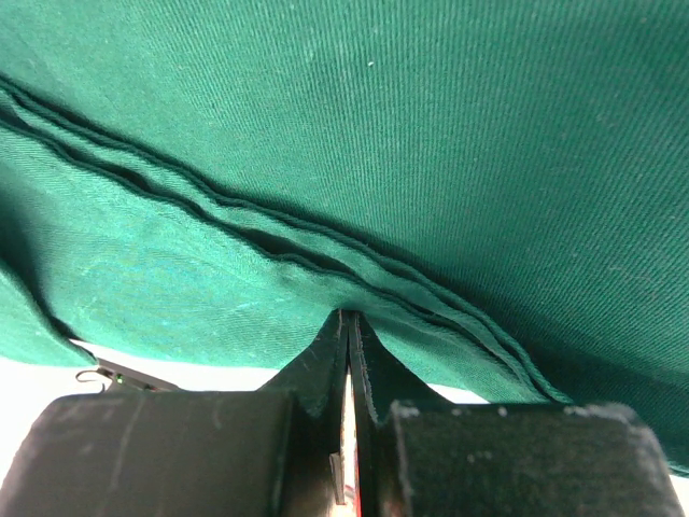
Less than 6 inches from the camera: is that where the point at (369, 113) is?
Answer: yes
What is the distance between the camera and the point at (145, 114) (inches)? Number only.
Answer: 3.6
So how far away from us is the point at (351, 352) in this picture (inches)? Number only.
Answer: 4.1
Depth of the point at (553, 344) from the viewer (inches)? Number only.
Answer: 4.2
